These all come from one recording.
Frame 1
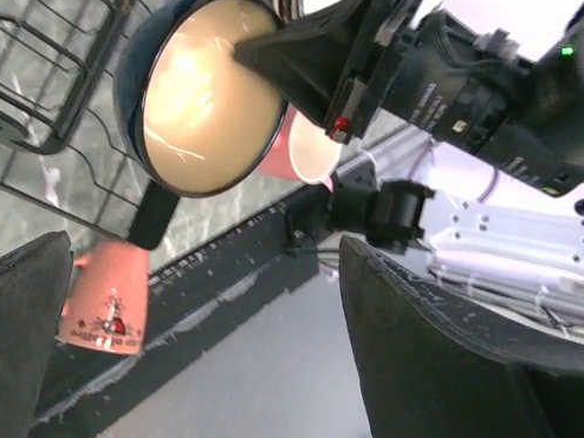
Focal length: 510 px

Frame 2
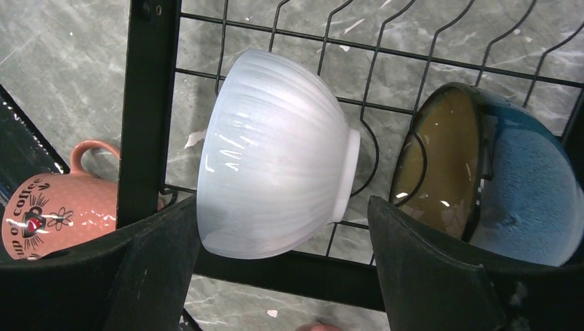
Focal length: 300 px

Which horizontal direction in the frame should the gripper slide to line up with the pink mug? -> left
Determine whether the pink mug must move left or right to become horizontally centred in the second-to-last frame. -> right
